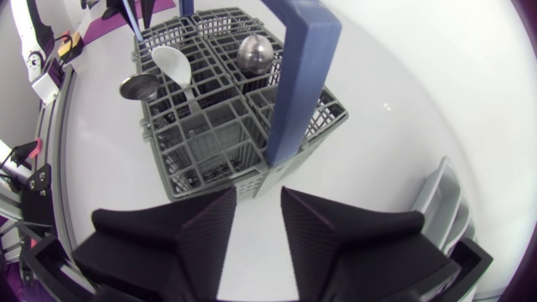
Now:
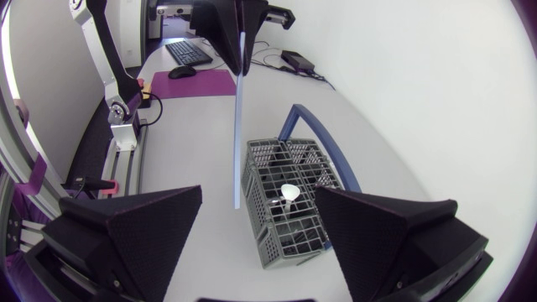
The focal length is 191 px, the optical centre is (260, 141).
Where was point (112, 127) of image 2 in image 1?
[34, 85]
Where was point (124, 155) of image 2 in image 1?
[48, 108]
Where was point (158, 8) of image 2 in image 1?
moved
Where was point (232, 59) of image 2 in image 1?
moved
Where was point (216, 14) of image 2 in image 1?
out of view
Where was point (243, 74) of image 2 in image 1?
out of view
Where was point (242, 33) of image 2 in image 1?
out of view
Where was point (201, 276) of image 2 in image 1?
hidden
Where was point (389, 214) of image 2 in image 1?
on the gripper
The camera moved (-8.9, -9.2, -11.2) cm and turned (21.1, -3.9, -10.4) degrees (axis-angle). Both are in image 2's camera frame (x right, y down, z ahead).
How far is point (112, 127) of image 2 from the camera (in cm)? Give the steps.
Same point in image 1: (34, 85)
Lens distortion: too large to triangulate
Estimated depth ≈ 33.1 cm
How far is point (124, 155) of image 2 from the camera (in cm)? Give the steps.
Same point in image 1: (48, 108)
Lens distortion: too large to triangulate
Estimated depth ≈ 35.1 cm
